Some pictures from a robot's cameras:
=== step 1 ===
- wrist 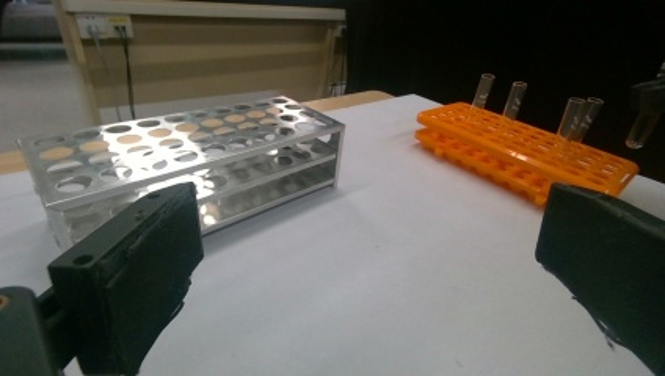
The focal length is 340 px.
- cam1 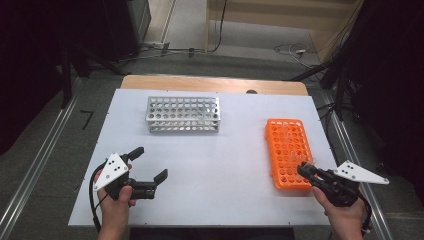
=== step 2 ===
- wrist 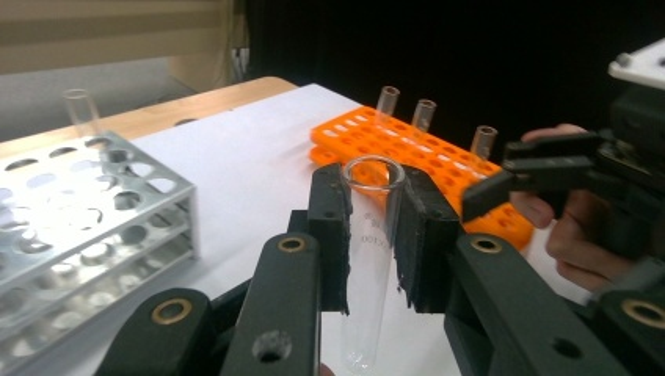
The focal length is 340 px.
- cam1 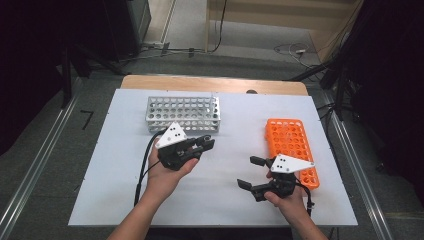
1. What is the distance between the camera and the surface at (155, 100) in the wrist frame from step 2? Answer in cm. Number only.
184.5
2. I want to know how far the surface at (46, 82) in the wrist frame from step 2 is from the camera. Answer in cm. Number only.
180.5
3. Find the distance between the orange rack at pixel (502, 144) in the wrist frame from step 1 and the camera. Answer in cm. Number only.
41.1
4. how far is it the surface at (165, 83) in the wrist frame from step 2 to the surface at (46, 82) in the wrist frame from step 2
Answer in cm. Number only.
57.9
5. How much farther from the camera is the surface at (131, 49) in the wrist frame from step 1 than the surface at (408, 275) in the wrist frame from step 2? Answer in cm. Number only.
125.9
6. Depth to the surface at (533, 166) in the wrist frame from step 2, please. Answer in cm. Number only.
21.3
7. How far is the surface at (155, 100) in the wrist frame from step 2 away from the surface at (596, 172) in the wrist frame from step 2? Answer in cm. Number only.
204.0
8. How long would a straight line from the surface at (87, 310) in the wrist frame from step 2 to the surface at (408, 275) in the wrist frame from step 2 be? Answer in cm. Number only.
21.8
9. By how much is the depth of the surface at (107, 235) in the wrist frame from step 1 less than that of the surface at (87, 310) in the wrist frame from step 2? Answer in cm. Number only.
14.6
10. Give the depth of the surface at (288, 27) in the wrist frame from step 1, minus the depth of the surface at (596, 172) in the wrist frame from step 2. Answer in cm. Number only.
151.0
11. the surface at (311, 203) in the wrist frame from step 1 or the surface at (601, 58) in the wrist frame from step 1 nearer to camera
surface at (311, 203) in the wrist frame from step 1
